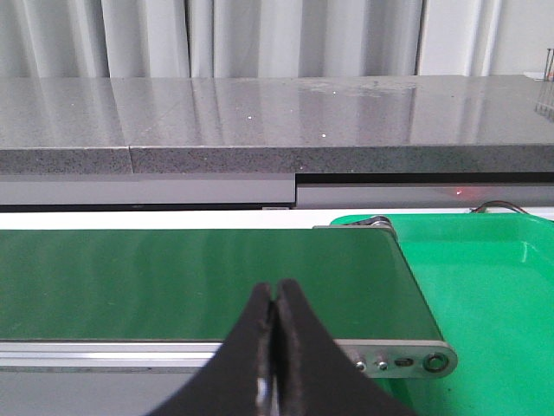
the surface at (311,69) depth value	1.11 m
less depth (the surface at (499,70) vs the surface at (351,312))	the surface at (351,312)
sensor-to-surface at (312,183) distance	0.60 m
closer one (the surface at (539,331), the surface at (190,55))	the surface at (539,331)
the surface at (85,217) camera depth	0.60 m
